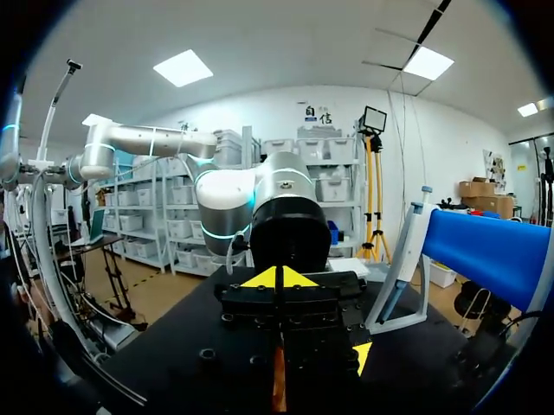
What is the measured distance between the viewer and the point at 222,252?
335 mm

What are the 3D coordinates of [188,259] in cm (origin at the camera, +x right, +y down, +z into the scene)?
(-119.7, 74.7, 206.6)

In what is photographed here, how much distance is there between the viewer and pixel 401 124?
2.100 m

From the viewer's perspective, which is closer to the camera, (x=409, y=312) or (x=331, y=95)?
(x=409, y=312)

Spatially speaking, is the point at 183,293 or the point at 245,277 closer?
the point at 245,277

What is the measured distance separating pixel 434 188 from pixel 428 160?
0.447 metres

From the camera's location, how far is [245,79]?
2062 millimetres

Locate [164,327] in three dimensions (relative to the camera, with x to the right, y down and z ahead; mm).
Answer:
(-271, 293, 286)

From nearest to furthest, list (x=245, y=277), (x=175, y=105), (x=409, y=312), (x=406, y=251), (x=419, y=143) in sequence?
(x=406, y=251)
(x=409, y=312)
(x=245, y=277)
(x=419, y=143)
(x=175, y=105)

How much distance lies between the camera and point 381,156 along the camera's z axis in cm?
216.3

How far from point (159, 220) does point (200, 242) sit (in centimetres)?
98.3

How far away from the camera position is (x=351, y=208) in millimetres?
2237

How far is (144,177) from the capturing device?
2068 mm

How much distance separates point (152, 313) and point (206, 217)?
1.716 m

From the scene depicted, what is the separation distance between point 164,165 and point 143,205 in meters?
0.695

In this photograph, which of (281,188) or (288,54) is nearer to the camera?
(281,188)

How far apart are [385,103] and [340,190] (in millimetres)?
1749

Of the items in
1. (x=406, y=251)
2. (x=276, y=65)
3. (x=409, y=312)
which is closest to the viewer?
(x=406, y=251)

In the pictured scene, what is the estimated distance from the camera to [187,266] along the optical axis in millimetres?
2096

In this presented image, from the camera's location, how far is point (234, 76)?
1.952 m

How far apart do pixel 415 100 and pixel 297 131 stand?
2.152 metres

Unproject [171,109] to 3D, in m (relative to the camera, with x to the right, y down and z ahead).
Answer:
(-1.934, -1.648, 2.516)

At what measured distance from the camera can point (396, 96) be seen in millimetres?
2084
